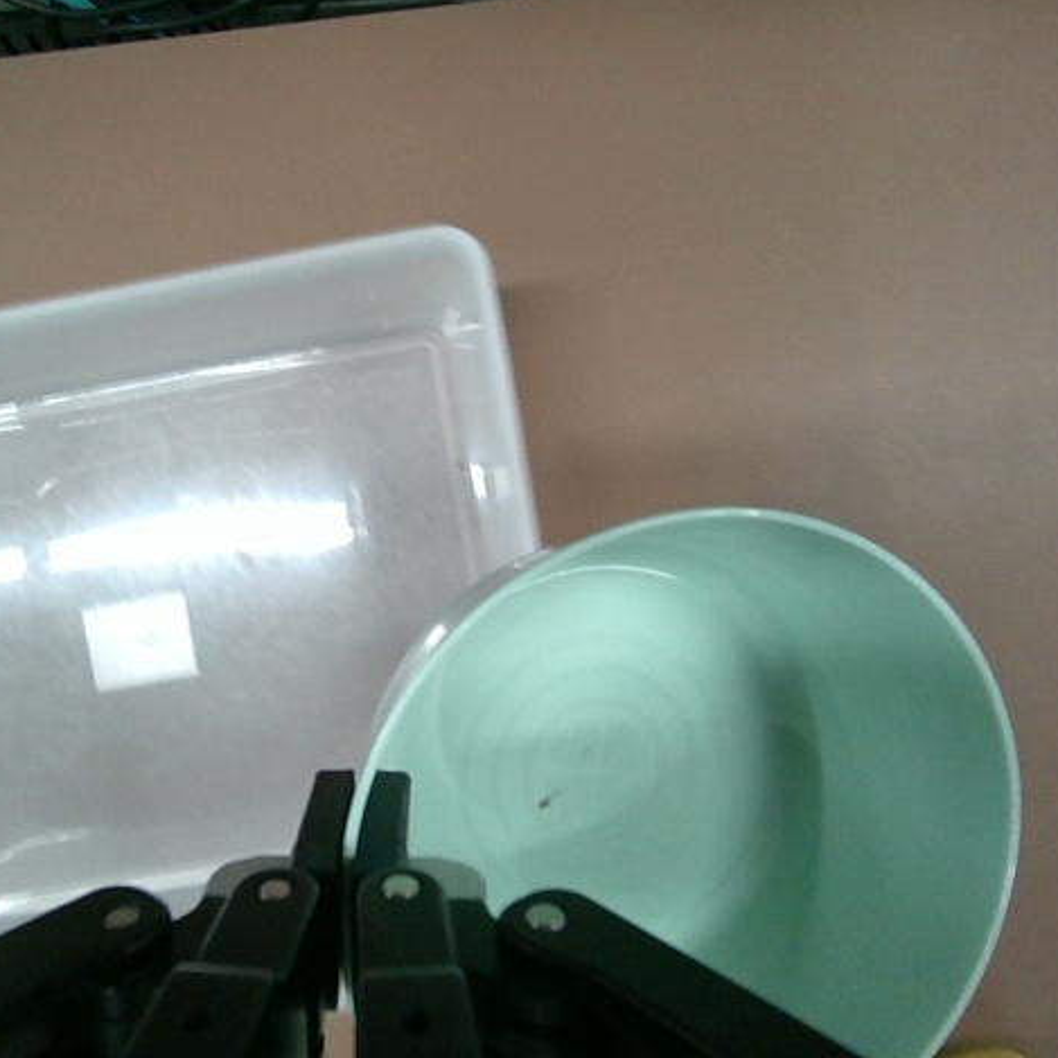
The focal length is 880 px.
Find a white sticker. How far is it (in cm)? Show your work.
Location: (138, 641)
Endpoints: (90, 650), (190, 633)
Span in the image = √((190 − 90)² + (650 − 633)²) = 101 px
Actual span ≈ 4.4 cm
Depth = focal length × actual span ÷ span in the image = 880 × 4.4 ÷ 101 = 38.3 cm
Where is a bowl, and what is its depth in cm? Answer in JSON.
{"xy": [720, 765], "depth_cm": 19.2}
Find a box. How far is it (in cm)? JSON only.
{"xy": [134, 314], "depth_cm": 29.4}
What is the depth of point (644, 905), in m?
0.193
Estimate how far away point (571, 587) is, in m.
0.189
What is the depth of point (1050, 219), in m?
0.368
